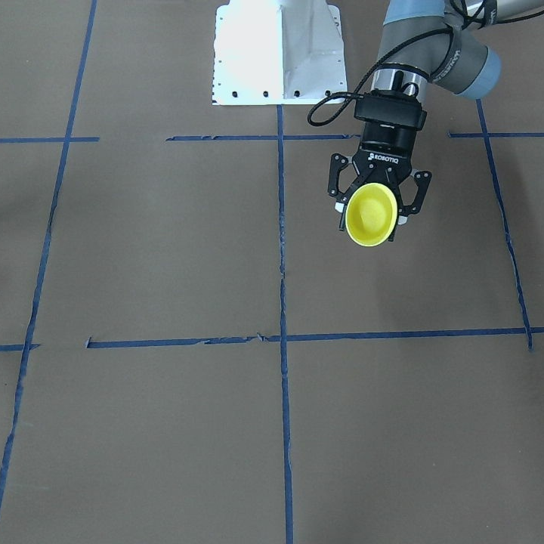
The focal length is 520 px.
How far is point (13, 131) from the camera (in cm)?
97.1
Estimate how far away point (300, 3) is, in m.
0.914
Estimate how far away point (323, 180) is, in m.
0.960
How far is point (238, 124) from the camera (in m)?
1.006
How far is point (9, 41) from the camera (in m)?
1.069
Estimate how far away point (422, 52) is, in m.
0.684
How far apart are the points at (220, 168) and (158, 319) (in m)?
0.305
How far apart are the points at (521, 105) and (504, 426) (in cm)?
64.9
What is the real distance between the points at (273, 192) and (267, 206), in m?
0.034
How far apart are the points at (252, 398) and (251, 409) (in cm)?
1.6
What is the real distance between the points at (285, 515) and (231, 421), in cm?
15.2
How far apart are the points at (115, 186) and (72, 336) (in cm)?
27.9
